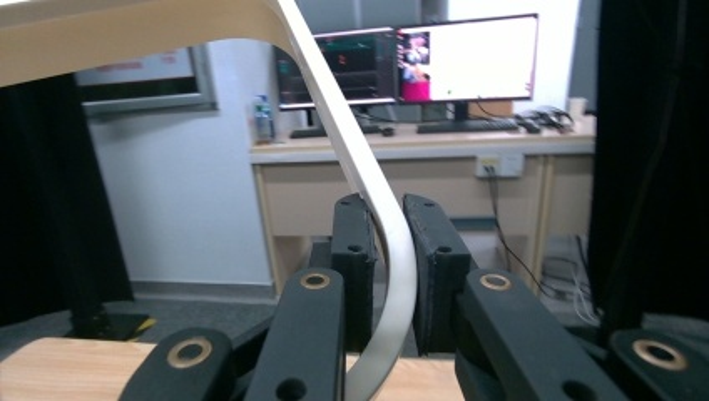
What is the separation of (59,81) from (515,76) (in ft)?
5.728

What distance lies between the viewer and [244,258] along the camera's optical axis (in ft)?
5.522

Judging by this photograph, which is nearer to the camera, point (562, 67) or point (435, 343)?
point (435, 343)

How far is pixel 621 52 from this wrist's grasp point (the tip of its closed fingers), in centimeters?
118.6

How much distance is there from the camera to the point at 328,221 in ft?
5.222

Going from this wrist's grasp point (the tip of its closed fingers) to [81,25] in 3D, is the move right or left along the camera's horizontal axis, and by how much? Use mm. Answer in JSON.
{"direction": "left", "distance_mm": 160}

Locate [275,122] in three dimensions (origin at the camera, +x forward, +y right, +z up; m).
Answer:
(1.630, -0.351, 0.348)

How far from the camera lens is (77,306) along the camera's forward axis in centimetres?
144.3

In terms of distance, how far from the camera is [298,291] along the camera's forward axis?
0.218 ft

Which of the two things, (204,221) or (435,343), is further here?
(204,221)

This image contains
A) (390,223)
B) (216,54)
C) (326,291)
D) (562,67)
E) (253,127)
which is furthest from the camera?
(562,67)

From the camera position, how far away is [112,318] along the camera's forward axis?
162.2 cm

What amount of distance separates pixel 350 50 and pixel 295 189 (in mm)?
705

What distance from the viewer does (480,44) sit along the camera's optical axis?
5.084 ft

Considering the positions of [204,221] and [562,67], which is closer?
[204,221]

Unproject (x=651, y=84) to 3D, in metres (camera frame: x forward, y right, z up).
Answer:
(0.959, 0.793, 0.309)

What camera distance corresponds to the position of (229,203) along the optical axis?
159.4 cm

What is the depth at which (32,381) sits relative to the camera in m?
0.535

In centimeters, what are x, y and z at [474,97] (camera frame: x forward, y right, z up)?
(162.6, 54.2, 46.0)

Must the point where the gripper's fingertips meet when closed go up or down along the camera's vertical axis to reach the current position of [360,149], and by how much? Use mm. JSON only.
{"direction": "up", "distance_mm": 22}

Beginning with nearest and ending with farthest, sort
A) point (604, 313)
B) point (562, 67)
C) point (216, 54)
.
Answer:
point (604, 313) < point (216, 54) < point (562, 67)

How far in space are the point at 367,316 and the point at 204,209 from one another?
1.682 meters

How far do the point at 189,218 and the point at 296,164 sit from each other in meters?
0.574

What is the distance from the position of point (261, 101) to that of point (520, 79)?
110.9cm

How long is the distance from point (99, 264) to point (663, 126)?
1.975 meters

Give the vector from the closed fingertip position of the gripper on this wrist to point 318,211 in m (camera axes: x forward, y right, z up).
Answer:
(1.468, -0.160, -0.042)

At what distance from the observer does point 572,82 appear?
9.255 feet
